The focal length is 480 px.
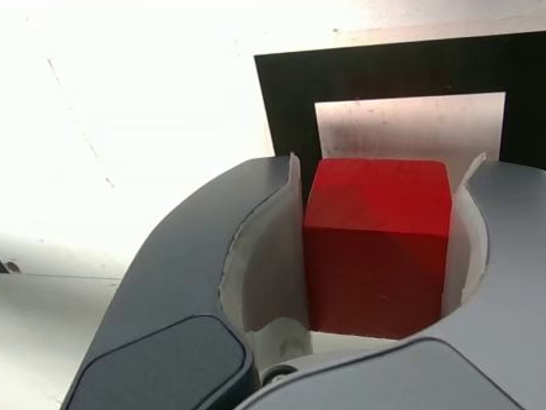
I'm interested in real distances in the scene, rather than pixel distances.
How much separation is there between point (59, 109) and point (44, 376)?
23.0cm

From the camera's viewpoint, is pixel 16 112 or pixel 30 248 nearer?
pixel 16 112

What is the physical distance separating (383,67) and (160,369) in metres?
0.118

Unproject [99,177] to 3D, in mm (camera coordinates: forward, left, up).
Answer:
(212, 75, 12)

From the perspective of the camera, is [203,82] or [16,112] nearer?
[203,82]

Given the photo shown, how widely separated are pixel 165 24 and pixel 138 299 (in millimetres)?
111

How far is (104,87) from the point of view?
0.598 ft

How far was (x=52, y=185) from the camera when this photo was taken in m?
0.222

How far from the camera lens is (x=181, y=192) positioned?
205 millimetres

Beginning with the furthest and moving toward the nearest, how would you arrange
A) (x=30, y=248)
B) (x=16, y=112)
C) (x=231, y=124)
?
(x=30, y=248) → (x=16, y=112) → (x=231, y=124)

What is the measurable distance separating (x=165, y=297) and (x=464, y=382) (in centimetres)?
4.7

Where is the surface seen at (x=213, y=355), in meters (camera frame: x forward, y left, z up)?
(0.069, 0.008, -0.021)

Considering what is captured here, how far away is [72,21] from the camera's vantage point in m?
0.169

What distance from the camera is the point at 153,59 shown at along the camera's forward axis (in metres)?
0.170

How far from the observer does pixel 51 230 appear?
9.53 inches

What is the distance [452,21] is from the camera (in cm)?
13.8

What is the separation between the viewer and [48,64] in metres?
0.182

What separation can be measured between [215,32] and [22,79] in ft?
0.275

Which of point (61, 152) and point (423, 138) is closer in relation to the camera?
point (423, 138)

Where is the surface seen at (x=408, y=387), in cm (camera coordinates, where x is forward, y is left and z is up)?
(5.7, -1.6, -2.2)

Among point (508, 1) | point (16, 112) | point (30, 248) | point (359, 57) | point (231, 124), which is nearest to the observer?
point (508, 1)

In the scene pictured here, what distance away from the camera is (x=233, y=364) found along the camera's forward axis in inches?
2.65
